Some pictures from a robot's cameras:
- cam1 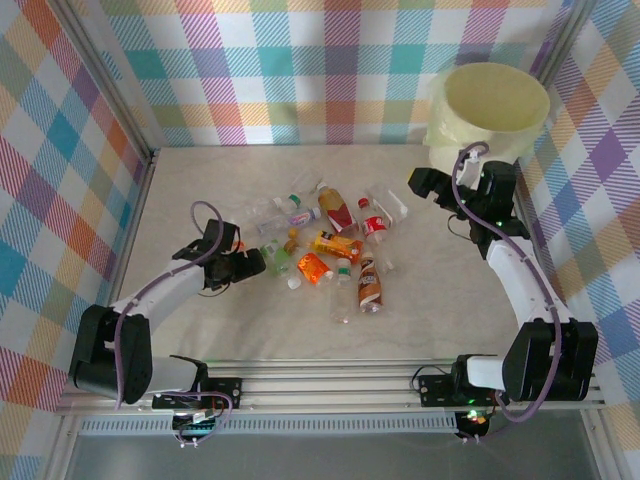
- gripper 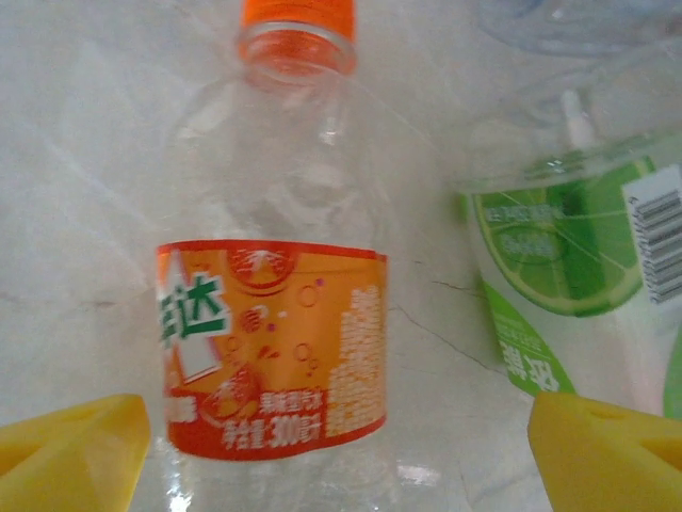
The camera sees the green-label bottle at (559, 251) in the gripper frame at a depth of 10.5cm.
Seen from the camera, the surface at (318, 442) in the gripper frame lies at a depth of 8.2cm.
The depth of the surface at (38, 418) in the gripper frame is 7.6cm.
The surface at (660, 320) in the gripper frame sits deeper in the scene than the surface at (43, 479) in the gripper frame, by 4.2cm.
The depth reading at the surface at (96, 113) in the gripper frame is 11.7cm.
